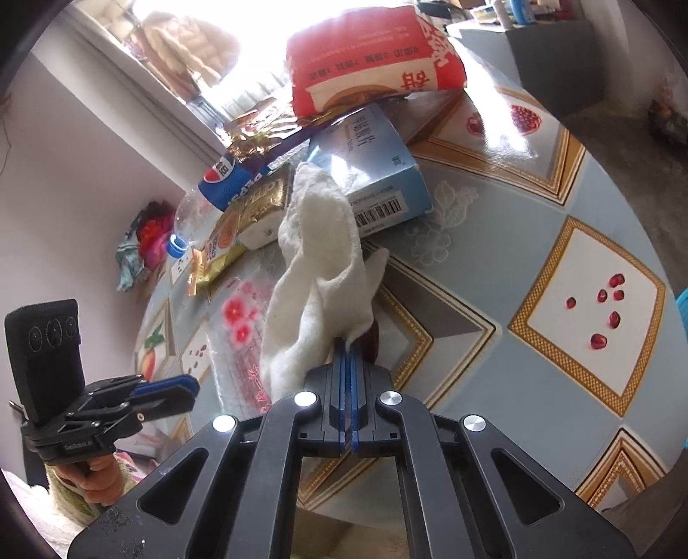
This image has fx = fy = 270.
Question: What is the depth value of the spot at pixel (440, 286) in centimetres? Roughly is fine. Answer in JSON.
Answer: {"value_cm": 12}

Question: What distance is the spot at pixel (282, 367) from the camera at in centimetres? Roughly is fine. Answer in JSON.
Answer: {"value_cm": 11}

Question: How far is the spot at pixel (379, 165) from me, looking through this camera in centimetres? Roughly is fine. Answer in JSON.
Answer: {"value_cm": 13}

Question: Can you tell how far the spot at pixel (431, 70) is from the camera in centimetres? Roughly is fine. Answer in JSON.
Answer: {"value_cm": 16}

Question: Tell me the distance between the spot at pixel (246, 413) and the spot at pixel (565, 338). [centimetres] Roughly is fine. Answer in JSON.
Answer: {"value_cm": 17}

Question: Tell me the distance from the camera to the spot at pixel (143, 290). [centimetres] Roughly is fine. Answer in JSON.
Answer: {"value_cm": 106}

